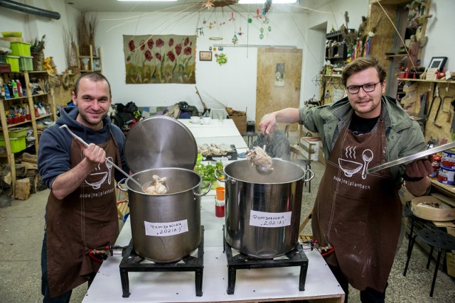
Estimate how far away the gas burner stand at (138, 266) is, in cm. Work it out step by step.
Endpoints: (119, 266), (203, 266)
Actual size ≈ 34.7 cm
Apparent size = 203 - 119 = 84 px
Focal length ≈ 290 px
Distance = focal length × actual size / apparent size = 290 × 34.7 / 84 = 119.8 cm
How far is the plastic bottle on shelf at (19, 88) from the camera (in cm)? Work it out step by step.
Endpoints: (17, 79), (21, 97)
Actual size ≈ 26.9 cm
Apparent size = √((21 - 17)² + (97 - 79)²) = 18 px
Distance = focal length × actual size / apparent size = 290 × 26.9 / 18 = 433.4 cm
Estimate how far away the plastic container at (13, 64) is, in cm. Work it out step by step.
Endpoints: (12, 55), (12, 71)
Actual size ≈ 23.0 cm
Apparent size = 71 - 55 = 16 px
Distance = focal length × actual size / apparent size = 290 × 23.0 / 16 = 416.9 cm
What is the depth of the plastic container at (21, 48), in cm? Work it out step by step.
Endpoints: (10, 49), (30, 49)
Actual size ≈ 29.2 cm
Apparent size = 30 - 10 = 20 px
Distance = focal length × actual size / apparent size = 290 × 29.2 / 20 = 423.4 cm
